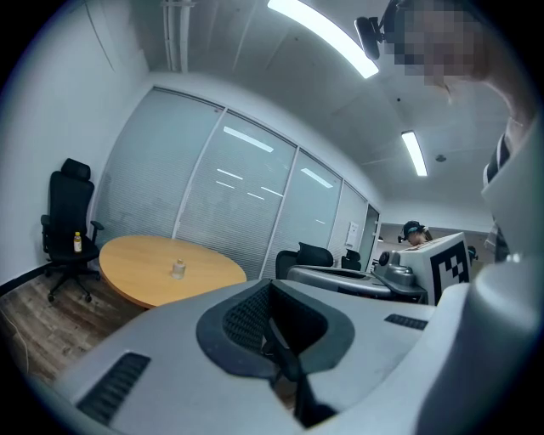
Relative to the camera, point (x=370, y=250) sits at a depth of 298.5cm.
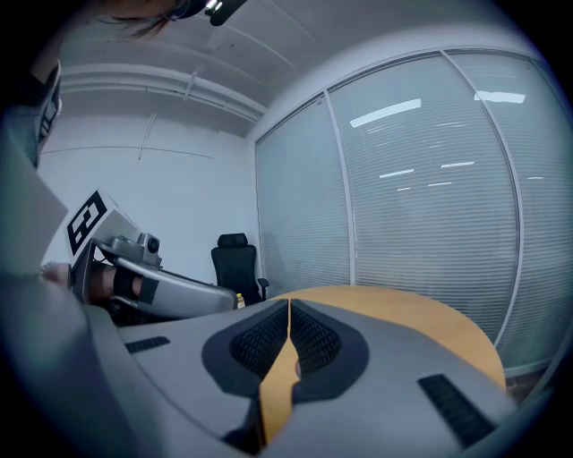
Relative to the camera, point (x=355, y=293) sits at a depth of 70.9cm.
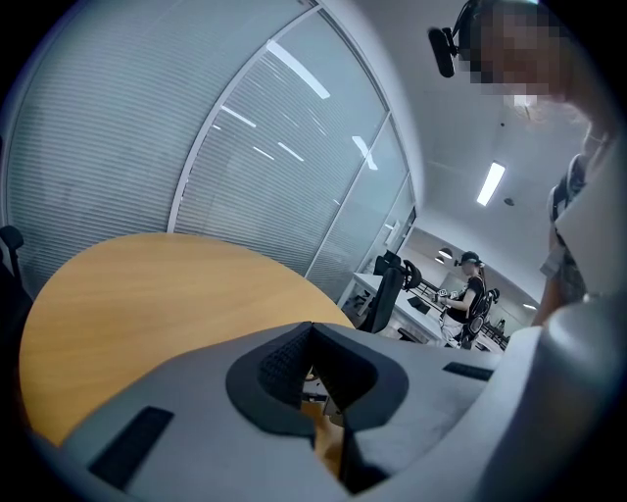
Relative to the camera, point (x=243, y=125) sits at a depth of 54.0cm.
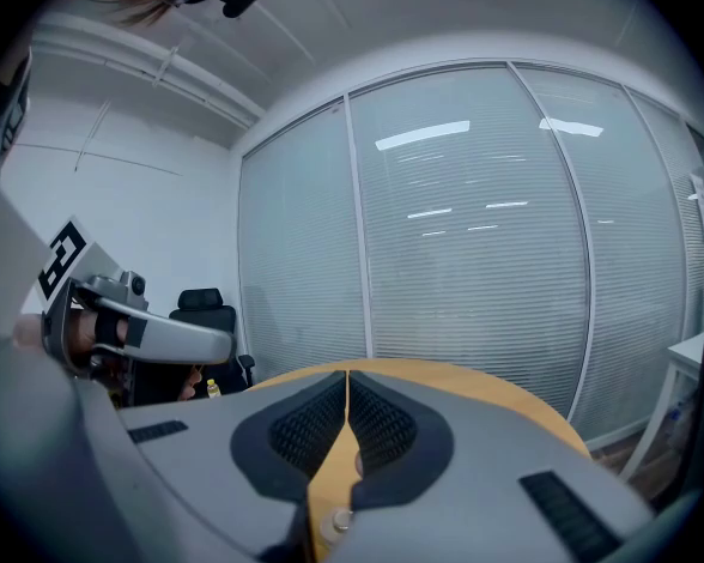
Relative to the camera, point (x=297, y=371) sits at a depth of 75.0cm.
